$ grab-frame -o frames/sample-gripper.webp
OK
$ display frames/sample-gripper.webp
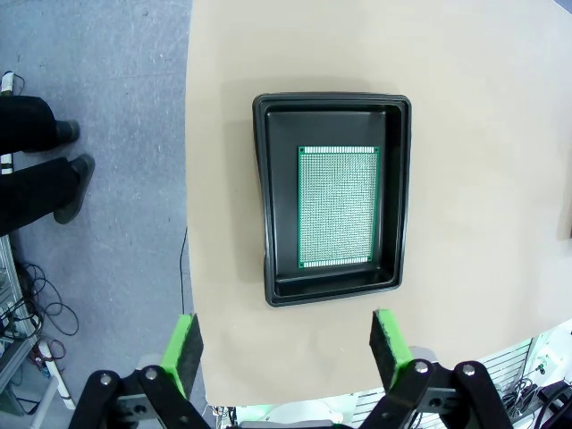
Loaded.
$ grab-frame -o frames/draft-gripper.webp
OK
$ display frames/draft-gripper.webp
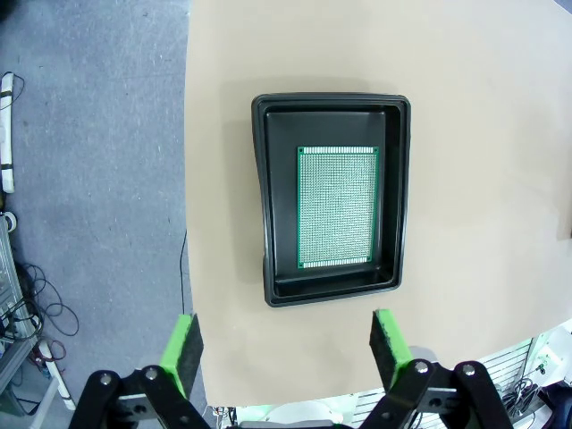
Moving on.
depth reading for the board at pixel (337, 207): 0.307 m.
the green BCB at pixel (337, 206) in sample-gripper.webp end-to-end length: 0.119 m.
